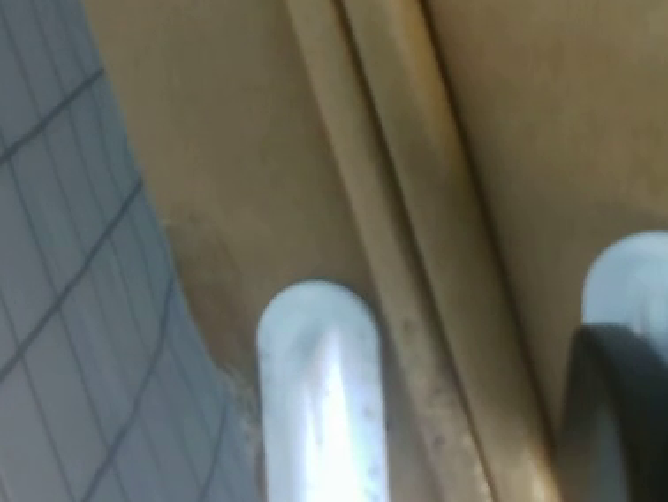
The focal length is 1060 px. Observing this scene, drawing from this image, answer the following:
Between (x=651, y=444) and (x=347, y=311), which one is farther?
(x=347, y=311)

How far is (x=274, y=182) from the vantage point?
0.134 metres

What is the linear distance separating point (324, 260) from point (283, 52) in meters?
0.027

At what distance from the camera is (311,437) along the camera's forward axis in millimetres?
138

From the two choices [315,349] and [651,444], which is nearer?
[651,444]

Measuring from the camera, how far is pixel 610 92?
11.9 centimetres

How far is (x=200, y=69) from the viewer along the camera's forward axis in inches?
5.17

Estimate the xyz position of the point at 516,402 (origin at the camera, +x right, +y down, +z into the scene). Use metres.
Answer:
(0.022, 0.018, 0.133)

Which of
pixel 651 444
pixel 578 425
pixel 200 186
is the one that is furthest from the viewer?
pixel 200 186

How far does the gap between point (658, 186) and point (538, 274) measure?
17 millimetres

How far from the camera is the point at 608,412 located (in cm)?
10.2

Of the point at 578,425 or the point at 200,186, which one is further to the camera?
the point at 200,186

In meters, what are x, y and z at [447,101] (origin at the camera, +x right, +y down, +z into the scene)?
(0.013, -0.017, 0.125)

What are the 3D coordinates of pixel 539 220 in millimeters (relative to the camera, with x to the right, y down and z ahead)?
(24, -4, 126)

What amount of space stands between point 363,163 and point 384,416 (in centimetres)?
3.4

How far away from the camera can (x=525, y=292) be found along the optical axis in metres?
0.129

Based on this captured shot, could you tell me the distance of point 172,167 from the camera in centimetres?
13.7

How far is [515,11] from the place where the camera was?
118mm

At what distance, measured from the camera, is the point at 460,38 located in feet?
0.398

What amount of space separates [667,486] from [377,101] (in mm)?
60

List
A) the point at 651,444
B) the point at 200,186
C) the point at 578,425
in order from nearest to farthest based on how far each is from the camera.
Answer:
the point at 651,444 < the point at 578,425 < the point at 200,186

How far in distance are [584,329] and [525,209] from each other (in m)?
0.016
